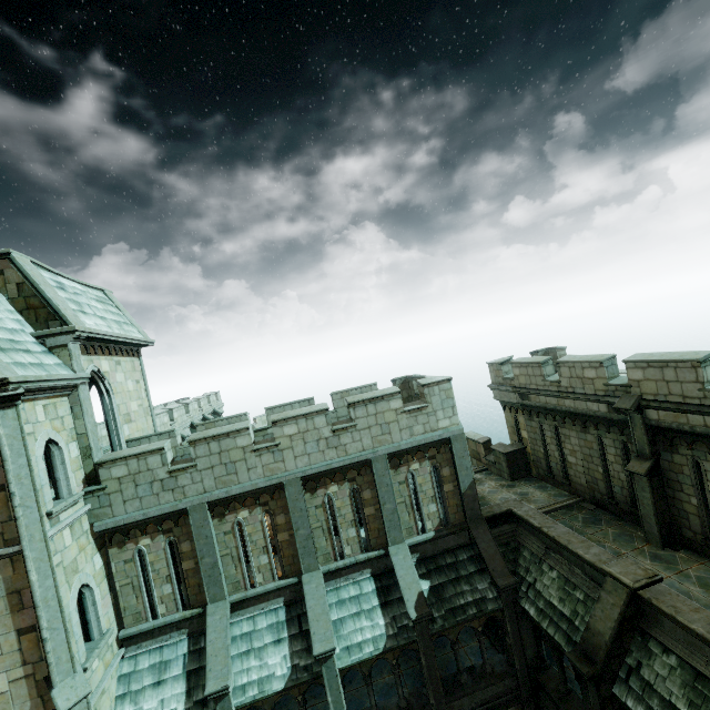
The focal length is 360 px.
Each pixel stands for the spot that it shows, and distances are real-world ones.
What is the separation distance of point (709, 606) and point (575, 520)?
185 inches

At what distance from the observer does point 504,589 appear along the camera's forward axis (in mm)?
12000

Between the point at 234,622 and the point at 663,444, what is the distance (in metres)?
15.0

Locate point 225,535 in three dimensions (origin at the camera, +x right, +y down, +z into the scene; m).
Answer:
(-4.46, 6.22, 12.24)

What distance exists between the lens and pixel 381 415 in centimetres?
1312

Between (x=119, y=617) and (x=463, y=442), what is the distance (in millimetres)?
13247

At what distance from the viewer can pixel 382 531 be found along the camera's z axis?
13.2m

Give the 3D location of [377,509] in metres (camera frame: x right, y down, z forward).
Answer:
(0.85, 5.76, 13.22)

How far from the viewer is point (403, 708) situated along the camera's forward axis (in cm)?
1189

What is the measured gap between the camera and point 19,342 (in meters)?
10.6

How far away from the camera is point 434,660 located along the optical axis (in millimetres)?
11812

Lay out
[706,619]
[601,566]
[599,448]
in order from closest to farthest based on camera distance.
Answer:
[706,619] → [601,566] → [599,448]

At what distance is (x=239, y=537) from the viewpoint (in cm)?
1230

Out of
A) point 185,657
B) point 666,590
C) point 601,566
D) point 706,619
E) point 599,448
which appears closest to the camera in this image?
point 706,619

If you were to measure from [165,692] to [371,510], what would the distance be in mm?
8188

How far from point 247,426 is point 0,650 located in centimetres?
788

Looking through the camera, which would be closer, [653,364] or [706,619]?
[706,619]

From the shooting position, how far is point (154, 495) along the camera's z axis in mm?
11688

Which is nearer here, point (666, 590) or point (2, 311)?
point (666, 590)

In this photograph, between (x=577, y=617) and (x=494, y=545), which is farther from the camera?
(x=494, y=545)

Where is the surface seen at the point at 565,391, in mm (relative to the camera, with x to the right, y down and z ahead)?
(8397, 1440, 14180)

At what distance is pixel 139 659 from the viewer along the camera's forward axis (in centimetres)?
1138

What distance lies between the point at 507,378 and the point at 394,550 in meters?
9.88
